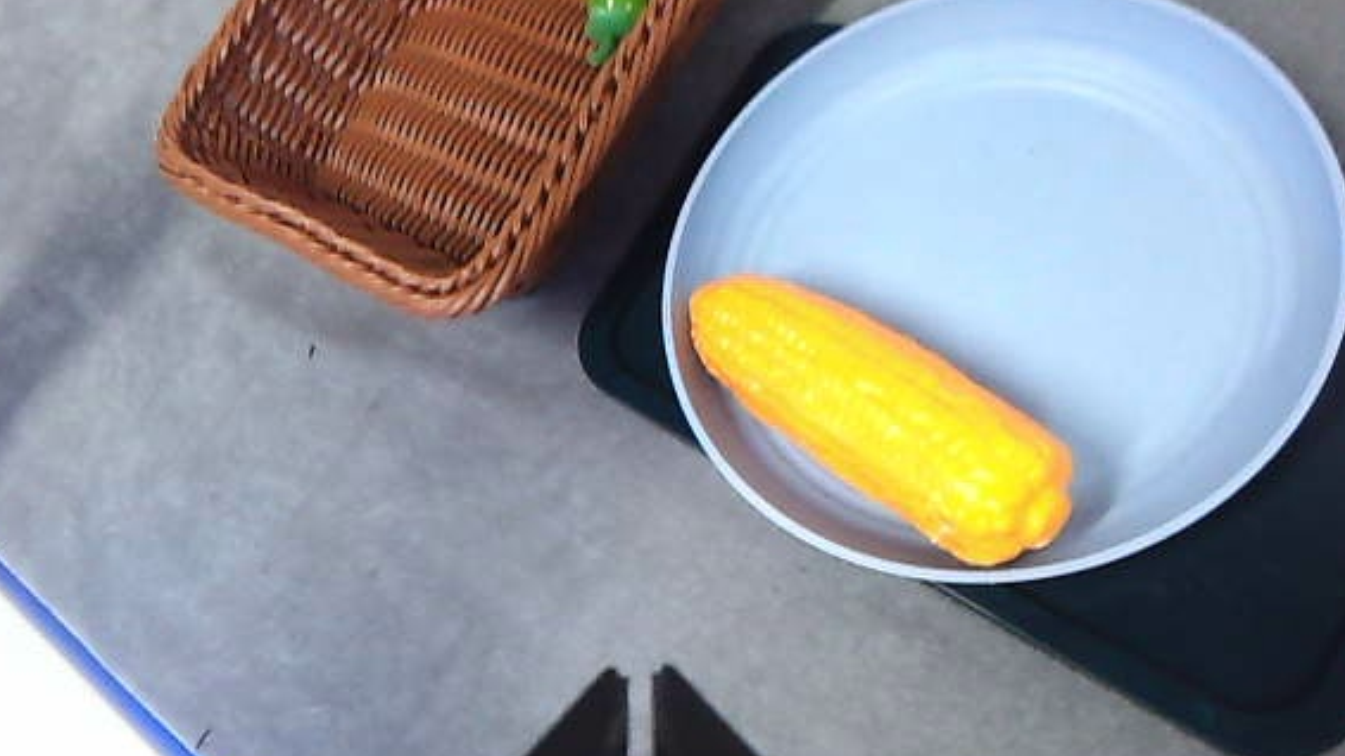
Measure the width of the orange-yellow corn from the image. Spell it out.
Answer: five centimetres
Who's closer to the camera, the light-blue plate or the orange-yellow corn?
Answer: the orange-yellow corn
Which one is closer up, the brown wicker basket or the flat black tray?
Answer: the flat black tray
